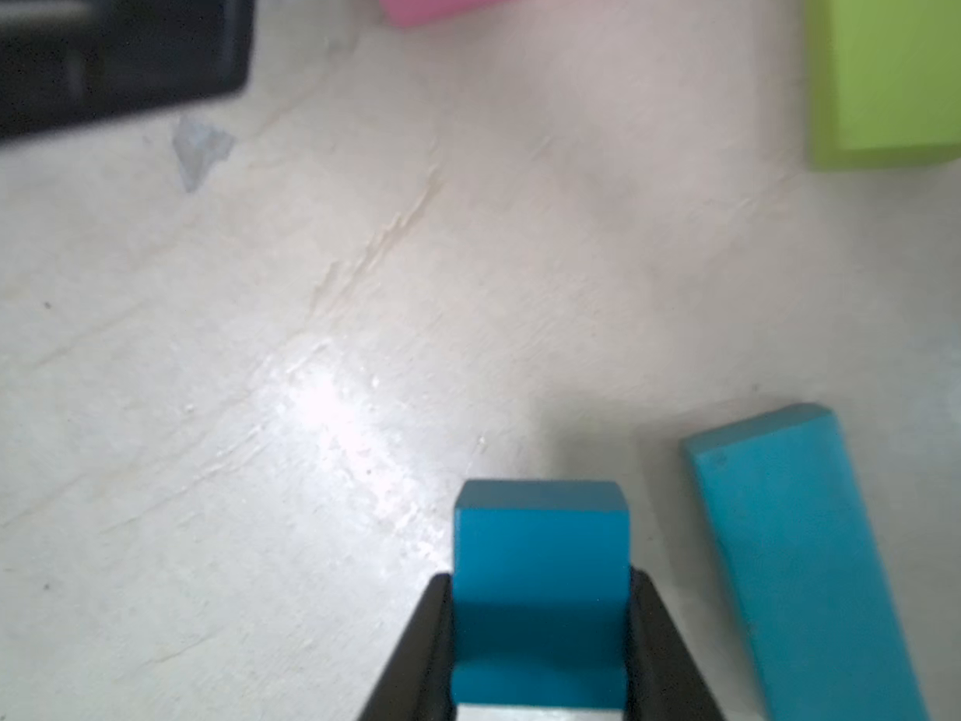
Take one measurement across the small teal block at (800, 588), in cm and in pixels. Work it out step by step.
Real size ≈ 2.9 cm
Endpoints: (738, 608), (881, 564)
Size in the image = √((881 − 738)² + (608 − 564)²) = 150 px
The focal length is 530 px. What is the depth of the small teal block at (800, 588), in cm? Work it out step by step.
Distance = focal length × real size / size in the image = 530 × 2.9 / 150 = 10.2 cm
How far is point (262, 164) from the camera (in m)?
0.131
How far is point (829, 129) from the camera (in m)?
0.109
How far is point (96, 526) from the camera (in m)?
0.132
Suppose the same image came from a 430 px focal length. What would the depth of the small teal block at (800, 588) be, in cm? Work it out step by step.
Distance = focal length × real size / size in the image = 430 × 2.9 / 150 = 8.3 cm
